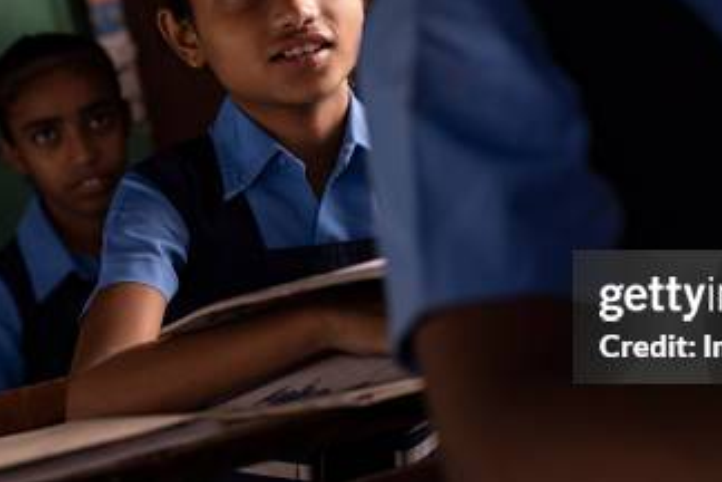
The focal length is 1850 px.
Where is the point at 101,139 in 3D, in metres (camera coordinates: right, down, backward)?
(-0.51, -0.20, -3.66)

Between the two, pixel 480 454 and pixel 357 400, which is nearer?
pixel 480 454

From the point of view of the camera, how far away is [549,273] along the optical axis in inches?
34.8

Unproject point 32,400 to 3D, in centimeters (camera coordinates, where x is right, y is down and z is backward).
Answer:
(-35, 17, -201)

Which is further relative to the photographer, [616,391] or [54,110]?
[54,110]

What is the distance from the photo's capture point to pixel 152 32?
519cm

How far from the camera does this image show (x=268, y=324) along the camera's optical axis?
1.67 metres

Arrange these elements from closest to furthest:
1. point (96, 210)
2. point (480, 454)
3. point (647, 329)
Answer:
point (480, 454)
point (647, 329)
point (96, 210)

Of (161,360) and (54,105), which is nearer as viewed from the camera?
(161,360)

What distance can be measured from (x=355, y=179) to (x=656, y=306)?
131 centimetres

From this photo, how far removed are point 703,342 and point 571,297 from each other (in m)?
0.17

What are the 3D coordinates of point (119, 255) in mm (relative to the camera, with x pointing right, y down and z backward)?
(-286, 17, -2210)

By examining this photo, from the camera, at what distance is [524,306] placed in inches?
34.4

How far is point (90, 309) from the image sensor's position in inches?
87.0

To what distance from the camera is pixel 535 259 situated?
88 cm

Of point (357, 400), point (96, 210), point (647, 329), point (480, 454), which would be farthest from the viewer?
point (96, 210)

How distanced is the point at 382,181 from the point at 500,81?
0.08 metres

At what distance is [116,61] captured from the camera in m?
5.42

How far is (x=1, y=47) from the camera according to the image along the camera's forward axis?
18.5ft

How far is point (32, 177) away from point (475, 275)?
9.73 feet

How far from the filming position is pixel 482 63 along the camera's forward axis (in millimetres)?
915

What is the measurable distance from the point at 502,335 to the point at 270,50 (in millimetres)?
1501

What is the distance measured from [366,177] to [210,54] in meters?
0.30
